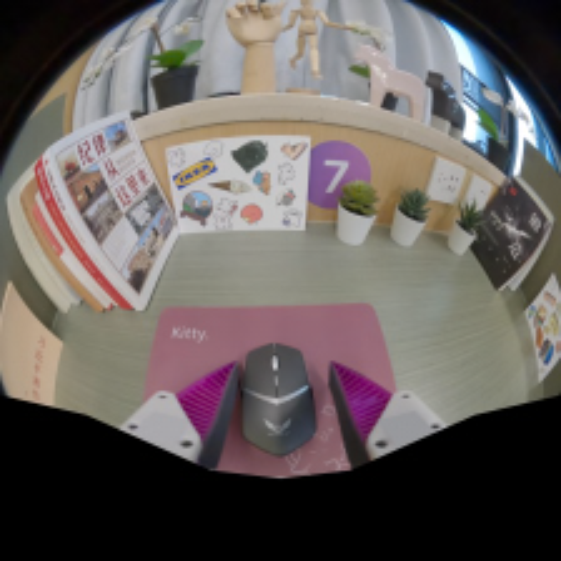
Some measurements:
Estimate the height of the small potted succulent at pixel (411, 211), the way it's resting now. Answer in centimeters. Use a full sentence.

In this pose, the height of the small potted succulent at pixel (411, 211) is 8.8 centimeters.

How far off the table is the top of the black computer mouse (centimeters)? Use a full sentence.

The top of the black computer mouse is 3.9 centimeters above the table.

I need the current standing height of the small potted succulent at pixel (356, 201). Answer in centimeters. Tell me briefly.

The small potted succulent at pixel (356, 201) stands 9.1 centimeters high.

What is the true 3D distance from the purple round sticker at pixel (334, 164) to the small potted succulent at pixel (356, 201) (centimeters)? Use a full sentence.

The small potted succulent at pixel (356, 201) lies at a distance from the purple round sticker at pixel (334, 164) of about 6.7 centimeters.

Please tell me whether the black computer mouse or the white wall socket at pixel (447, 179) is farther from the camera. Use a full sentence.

Of the pair the black computer mouse and the white wall socket at pixel (447, 179), the one farther out is the white wall socket.

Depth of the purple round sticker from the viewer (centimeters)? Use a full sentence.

The camera is separated from the purple round sticker by 28.8 centimeters.

